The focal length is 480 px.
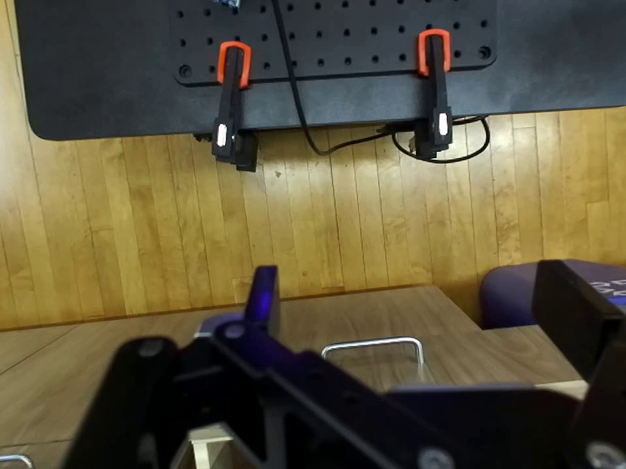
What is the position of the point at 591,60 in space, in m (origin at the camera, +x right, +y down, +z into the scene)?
(0.261, -0.164, 0.447)

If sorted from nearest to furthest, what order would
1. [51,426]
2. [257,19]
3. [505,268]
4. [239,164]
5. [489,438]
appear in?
[489,438] < [257,19] < [239,164] < [51,426] < [505,268]

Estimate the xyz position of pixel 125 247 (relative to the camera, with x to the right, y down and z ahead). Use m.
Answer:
(-0.478, 0.034, 1.221)

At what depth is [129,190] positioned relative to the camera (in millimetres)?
1209

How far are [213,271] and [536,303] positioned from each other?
1119mm

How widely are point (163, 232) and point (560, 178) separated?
3.328ft

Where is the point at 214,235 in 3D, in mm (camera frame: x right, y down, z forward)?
(-250, 2, 1220)

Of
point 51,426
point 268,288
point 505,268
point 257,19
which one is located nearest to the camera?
point 268,288

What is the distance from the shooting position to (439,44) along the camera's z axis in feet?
1.40

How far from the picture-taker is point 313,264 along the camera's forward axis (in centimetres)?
123.3

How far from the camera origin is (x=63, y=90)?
471 mm

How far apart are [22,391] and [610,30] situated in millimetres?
930

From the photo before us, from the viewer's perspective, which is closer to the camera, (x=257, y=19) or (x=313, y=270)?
(x=257, y=19)

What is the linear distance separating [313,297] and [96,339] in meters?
0.51

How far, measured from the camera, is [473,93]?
0.46 meters

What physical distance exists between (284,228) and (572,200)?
733 millimetres

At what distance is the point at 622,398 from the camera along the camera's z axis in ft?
0.28

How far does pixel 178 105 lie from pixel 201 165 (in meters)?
0.75

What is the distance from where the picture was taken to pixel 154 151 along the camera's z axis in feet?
3.94

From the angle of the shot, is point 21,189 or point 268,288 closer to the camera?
point 268,288

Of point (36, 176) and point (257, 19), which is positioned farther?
point (36, 176)

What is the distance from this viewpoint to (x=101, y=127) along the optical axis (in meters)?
0.48

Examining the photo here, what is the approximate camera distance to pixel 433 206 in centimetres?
122.5
